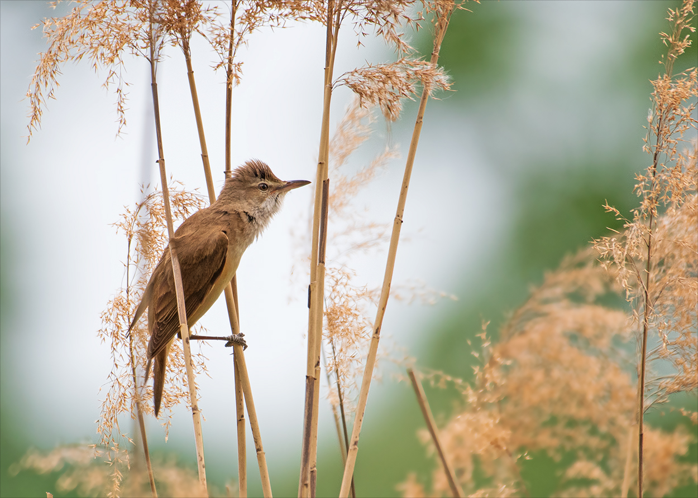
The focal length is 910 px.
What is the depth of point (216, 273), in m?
0.774
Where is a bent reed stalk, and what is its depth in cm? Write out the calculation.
Pixel: (391, 260)
Edges: (343, 497), (447, 5)
Size in pixels = √((447 − 343)² + (497 − 5)²) = 503 px
True size ≈ 33.1 cm
Distance from the camera = focal length × true size / size in pixels = 910 × 33.1 / 503 = 59.9 cm
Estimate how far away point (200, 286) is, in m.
0.775
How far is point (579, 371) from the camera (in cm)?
74.5
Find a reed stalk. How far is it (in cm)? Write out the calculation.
Pixel: (141, 411)
Edges: (126, 267), (153, 497)
Size in pixels = √((153 − 126)² + (497 − 267)²) = 232 px
True size ≈ 15.5 cm
Distance from the camera = focal length × true size / size in pixels = 910 × 15.5 / 232 = 60.8 cm
